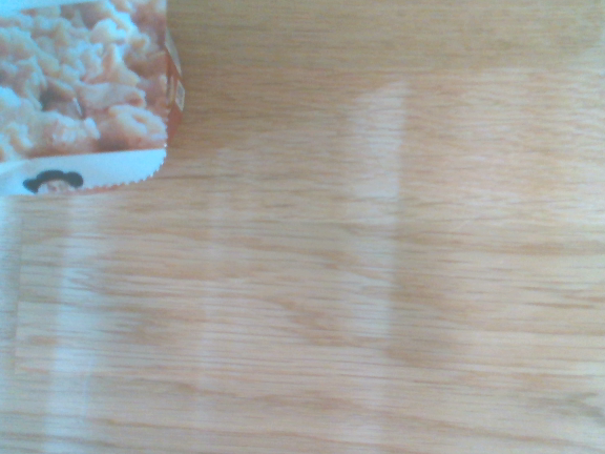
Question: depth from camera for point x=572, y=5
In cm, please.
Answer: 30 centimetres

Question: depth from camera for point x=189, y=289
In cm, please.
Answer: 30 centimetres

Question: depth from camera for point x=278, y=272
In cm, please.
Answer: 30 centimetres

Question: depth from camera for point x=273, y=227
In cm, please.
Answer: 30 centimetres

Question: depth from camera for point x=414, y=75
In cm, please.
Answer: 30 centimetres

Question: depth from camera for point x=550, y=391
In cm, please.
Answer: 29 centimetres

